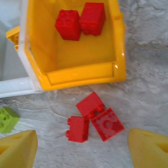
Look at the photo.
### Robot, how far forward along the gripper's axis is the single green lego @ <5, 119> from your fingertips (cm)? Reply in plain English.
The forward offset of the single green lego @ <5, 119> from the gripper's fingertips along the approach axis is 10.7 centimetres.

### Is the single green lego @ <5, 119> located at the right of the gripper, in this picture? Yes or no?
No.

